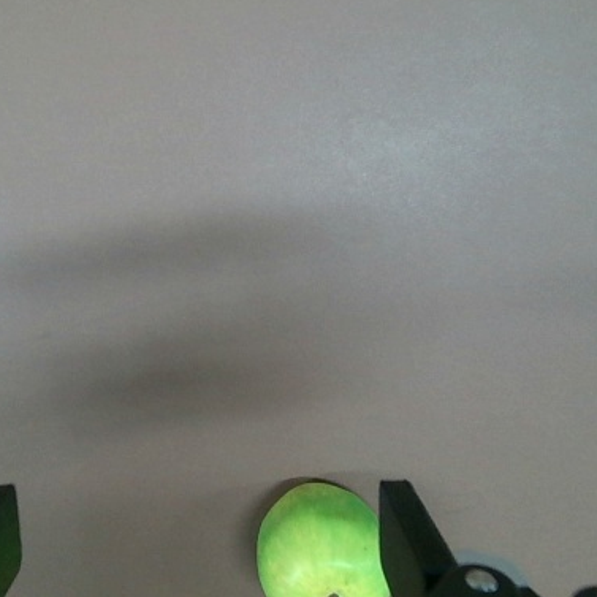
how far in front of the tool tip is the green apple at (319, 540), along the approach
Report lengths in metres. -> 0.164 metres
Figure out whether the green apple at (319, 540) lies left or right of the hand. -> right
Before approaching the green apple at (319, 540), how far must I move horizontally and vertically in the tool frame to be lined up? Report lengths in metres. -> 0.057 metres right, 0.111 metres down
